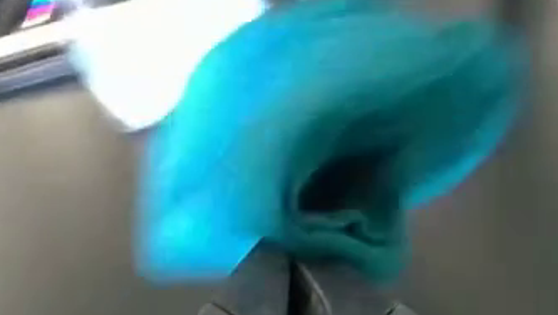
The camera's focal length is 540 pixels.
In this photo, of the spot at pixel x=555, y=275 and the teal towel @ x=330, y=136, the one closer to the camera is the teal towel @ x=330, y=136.
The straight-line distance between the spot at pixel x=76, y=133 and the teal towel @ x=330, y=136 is 49.2 centimetres.
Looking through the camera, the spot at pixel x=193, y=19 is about 52.7 centimetres away.
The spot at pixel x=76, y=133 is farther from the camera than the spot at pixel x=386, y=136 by 43.3 centimetres.
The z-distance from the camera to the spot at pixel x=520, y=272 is 32.3 centimetres.
